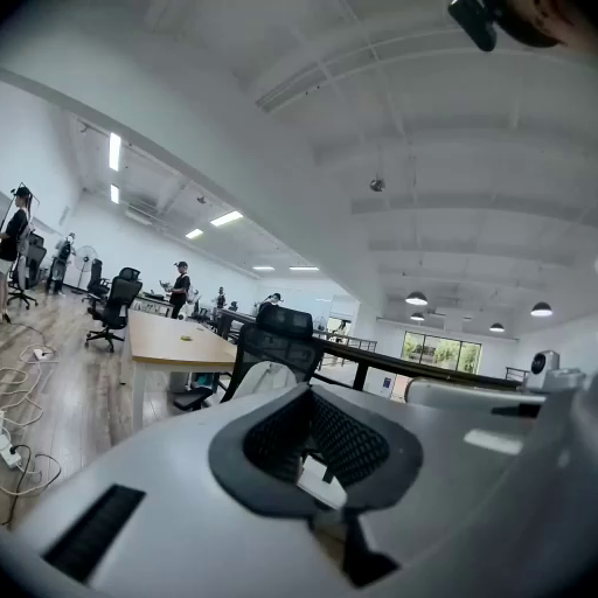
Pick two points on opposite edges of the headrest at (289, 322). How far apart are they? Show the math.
Physical span ≈ 34.6 cm
Endpoints: (258, 315), (312, 328)
Span in pixels = √((312 − 258)² + (328 − 315)²) = 56 px
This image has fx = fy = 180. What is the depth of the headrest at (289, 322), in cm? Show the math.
Distance from the camera = focal length × physical span ÷ span in pixels = 180 × 34.6 ÷ 56 = 111.2 cm
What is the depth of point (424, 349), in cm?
574.9
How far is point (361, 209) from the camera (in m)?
3.293
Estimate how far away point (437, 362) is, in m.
5.495
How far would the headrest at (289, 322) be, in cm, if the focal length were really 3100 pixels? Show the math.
Distance from the camera = focal length × physical span ÷ span in pixels = 3100 × 34.6 ÷ 56 = 1915.4 cm
